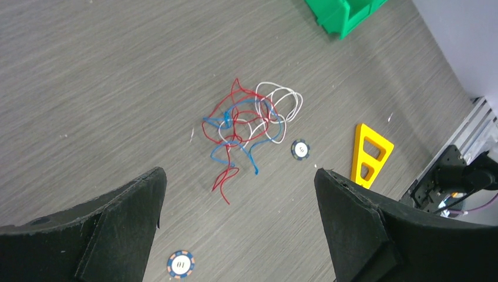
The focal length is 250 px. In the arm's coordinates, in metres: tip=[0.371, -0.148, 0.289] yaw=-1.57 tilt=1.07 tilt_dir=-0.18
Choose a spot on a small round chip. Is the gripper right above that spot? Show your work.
Small round chip: at (180, 261)
Spot straight below the gripper: (190, 180)
Gap right in the picture ≈ -0.009 m
Gap up in the picture ≈ -0.123 m
Picture right, in the arm's axes = (cos(yaw), sin(yaw)) = (cos(-1.57), sin(-1.57)) = (0.001, -1.000)
Picture up, in the arm's axes = (-sin(yaw), cos(yaw)) = (1.000, 0.001)
Move = gap right * picture right + gap up * picture up = -0.009 * (0.001, -1.000) + (-0.123) * (1.000, 0.001) = (-0.123, 0.009) m
New position = tip + move = (0.371, -0.148) + (-0.123, 0.009) = (0.248, -0.139) m
Distance to move = sqrt((-0.123)^2 + 0.009^2) = 0.123 m
Lined up (within 0.02 m)? 0.123 >= 0.02, so no
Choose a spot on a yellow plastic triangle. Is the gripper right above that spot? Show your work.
Yellow plastic triangle: at (363, 160)
Spot straight below the gripper: (190, 180)
Gap right in the picture ≈ 0.344 m
Gap up in the picture ≈ 0.044 m
Picture right, in the arm's axes = (cos(yaw), sin(yaw)) = (cos(-1.57), sin(-1.57)) = (0.001, -1.000)
Picture up, in the arm's axes = (-sin(yaw), cos(yaw)) = (1.000, 0.001)
Move = gap right * picture right + gap up * picture up = 0.344 * (0.001, -1.000) + 0.044 * (1.000, 0.001) = (0.044, -0.344) m
New position = tip + move = (0.371, -0.148) + (0.044, -0.344) = (0.415, -0.492) m
Distance to move = sqrt(0.044^2 + (-0.344)^2) = 0.347 m
Lined up (within 0.02 m)? 0.347 >= 0.02, so no
